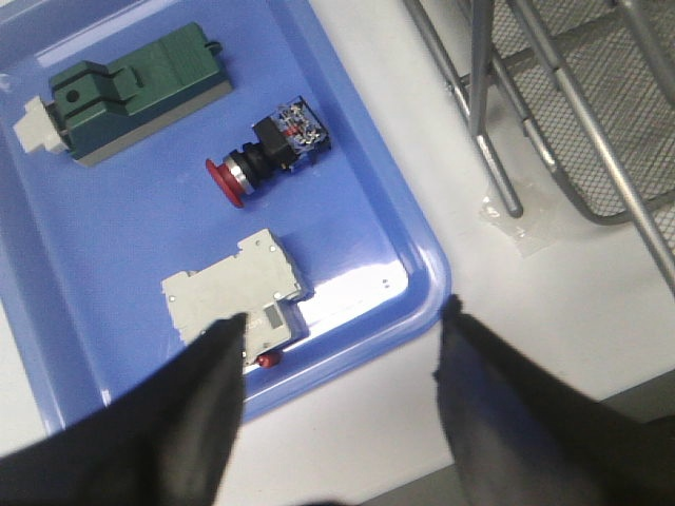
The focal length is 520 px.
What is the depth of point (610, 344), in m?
0.312
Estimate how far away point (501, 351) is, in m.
0.095
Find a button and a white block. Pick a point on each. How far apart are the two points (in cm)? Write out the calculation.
Button: pixel (269, 153), depth ≈ 32.5 cm
White block: pixel (237, 300), depth ≈ 30.6 cm
Difference in the image plane ≈ 9.2 cm
Depth difference = 32.5 − 30.6 = 1.9 cm
Straight-line distance = √(difference in the image plane² + depth difference²) = √(9.2² + 1.9²) = 9.4 cm
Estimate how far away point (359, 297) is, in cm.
33.2
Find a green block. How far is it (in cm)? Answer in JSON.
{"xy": [128, 95], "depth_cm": 34.0}
